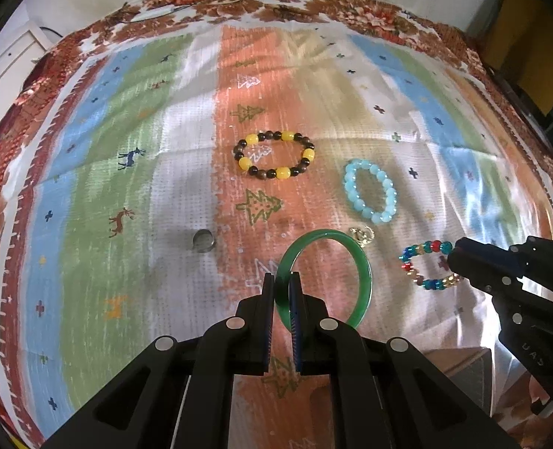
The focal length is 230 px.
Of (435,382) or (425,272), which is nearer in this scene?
(435,382)

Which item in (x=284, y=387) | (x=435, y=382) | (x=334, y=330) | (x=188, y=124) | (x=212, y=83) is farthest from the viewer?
(x=212, y=83)

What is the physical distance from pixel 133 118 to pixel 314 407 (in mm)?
385

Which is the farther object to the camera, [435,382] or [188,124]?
[188,124]

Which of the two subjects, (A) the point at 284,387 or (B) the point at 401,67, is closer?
(A) the point at 284,387

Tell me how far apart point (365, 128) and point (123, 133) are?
31.4 centimetres

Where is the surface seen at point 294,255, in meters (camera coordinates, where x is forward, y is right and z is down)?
(0.128, 0.010, 0.018)

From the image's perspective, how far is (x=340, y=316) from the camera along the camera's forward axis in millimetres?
176

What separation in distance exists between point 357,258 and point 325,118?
19.7cm

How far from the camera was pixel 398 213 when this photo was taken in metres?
0.219

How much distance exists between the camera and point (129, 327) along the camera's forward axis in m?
0.149

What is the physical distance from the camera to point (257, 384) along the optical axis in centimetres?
14.5

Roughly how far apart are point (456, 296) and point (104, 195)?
401mm

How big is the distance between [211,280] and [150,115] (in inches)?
9.16

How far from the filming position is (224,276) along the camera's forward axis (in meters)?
0.179

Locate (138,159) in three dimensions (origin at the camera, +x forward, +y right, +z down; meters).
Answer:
(0.217, -0.157, -0.073)

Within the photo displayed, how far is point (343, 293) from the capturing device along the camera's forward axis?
18.3 cm

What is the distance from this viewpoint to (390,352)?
0.060 meters

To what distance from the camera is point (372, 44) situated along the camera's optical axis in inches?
16.22

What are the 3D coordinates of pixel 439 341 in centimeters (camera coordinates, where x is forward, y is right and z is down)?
(16.3, 16.3, 11.7)

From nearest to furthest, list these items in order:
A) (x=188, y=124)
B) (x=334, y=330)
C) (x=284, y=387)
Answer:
(x=334, y=330)
(x=284, y=387)
(x=188, y=124)

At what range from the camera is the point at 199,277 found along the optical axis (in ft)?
0.578

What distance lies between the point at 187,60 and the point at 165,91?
9.9 cm
